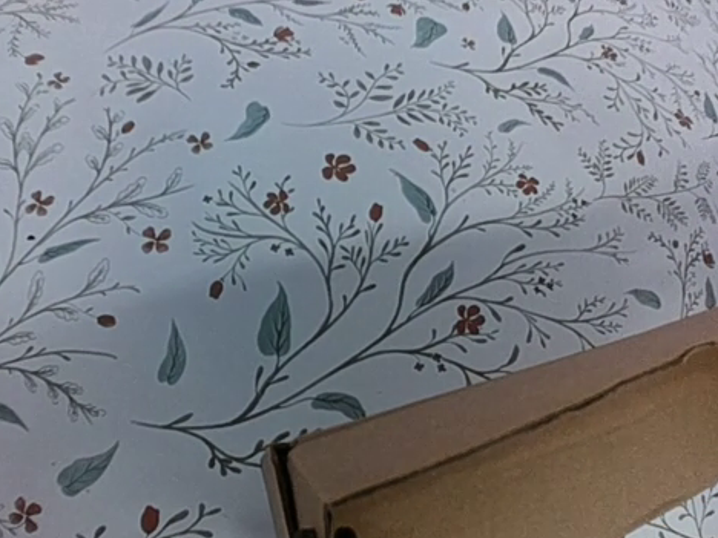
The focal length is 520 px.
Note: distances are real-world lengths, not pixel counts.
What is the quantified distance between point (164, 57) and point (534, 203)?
0.706 feet

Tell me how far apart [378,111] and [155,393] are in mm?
179

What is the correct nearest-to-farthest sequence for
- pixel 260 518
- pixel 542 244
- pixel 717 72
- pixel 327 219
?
1. pixel 260 518
2. pixel 327 219
3. pixel 542 244
4. pixel 717 72

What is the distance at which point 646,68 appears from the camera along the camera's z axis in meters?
0.347

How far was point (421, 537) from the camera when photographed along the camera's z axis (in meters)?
0.113

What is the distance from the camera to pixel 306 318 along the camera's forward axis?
223 millimetres

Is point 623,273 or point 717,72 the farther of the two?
point 717,72

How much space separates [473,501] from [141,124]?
222 millimetres

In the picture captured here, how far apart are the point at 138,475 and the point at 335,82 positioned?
21.7cm

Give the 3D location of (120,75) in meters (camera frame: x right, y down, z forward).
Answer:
(-0.125, -0.104, 0.246)

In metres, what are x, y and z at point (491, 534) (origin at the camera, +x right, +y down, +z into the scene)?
(0.035, 0.067, 0.118)

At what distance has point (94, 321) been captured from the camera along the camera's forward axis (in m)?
0.201

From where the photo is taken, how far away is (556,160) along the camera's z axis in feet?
0.940

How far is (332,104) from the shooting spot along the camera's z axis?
0.265 m

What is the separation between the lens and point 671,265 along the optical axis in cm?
28.2

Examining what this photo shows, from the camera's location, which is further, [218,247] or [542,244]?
[542,244]

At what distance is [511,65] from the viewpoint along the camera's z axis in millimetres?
307

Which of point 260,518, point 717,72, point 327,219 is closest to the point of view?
point 260,518

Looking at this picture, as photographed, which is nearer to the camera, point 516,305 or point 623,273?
point 516,305

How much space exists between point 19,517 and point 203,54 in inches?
9.67

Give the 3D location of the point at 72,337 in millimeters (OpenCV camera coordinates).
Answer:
(-120, 29, 197)

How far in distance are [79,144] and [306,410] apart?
0.168 metres

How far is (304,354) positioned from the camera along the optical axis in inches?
8.54
